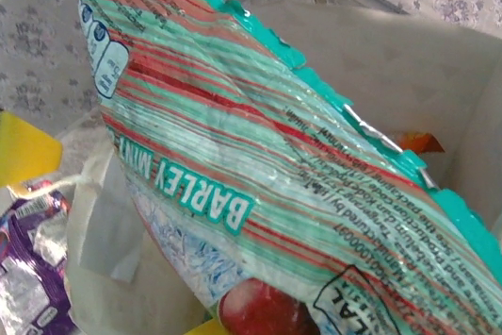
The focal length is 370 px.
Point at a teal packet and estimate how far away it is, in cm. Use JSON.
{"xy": [353, 276], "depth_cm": 5.6}
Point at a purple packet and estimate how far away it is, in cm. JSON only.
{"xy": [31, 302], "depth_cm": 38.1}
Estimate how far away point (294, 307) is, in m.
0.060
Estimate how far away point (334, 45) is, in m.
0.217
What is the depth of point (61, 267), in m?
0.397
